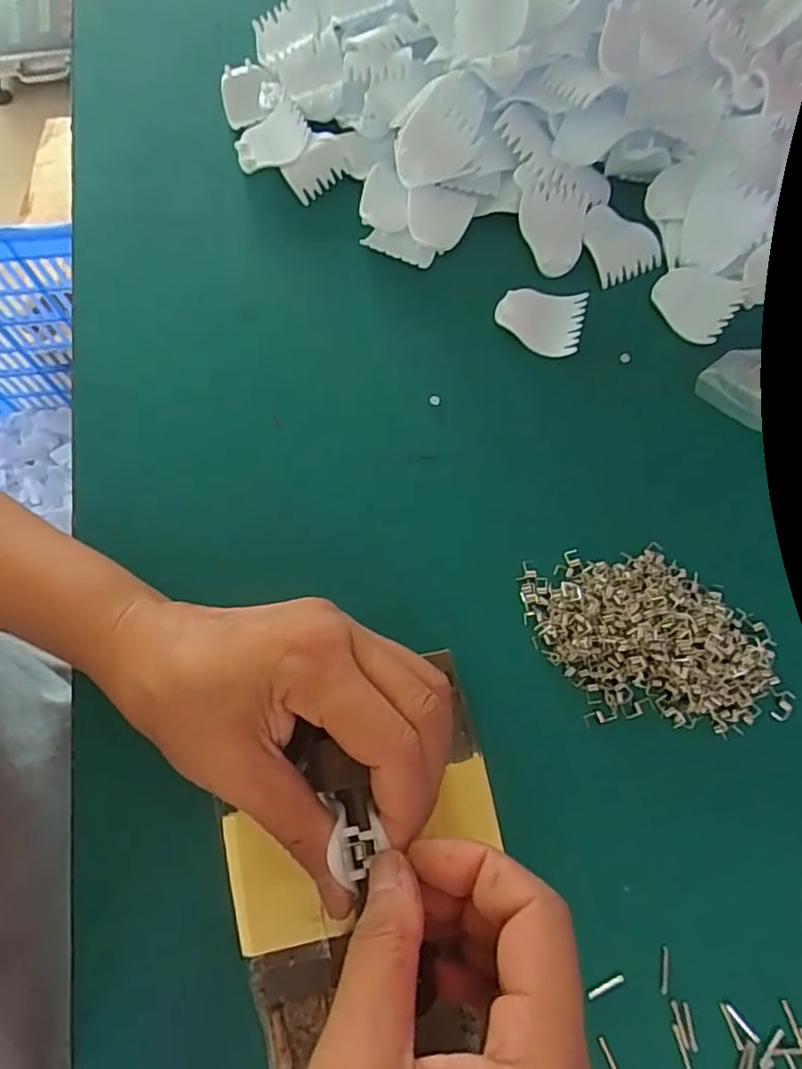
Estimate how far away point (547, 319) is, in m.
0.341
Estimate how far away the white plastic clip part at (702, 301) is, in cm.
34.8
